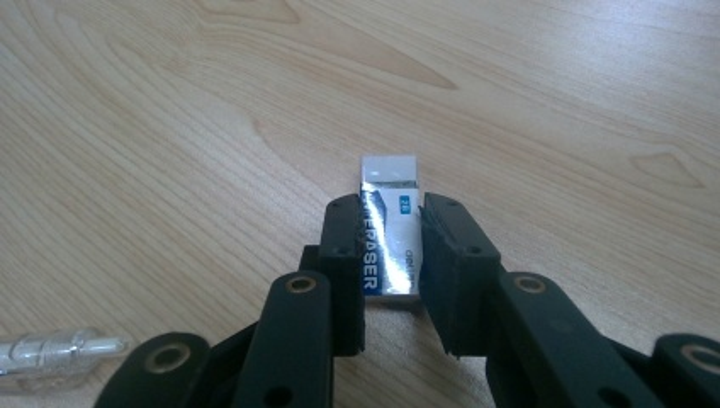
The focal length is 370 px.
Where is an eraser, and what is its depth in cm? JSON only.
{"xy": [389, 238], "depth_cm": 9.2}
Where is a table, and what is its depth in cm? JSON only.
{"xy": [168, 128], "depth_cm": 13.6}
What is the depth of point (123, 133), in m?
0.14
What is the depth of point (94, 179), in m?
0.13
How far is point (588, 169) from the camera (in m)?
0.12
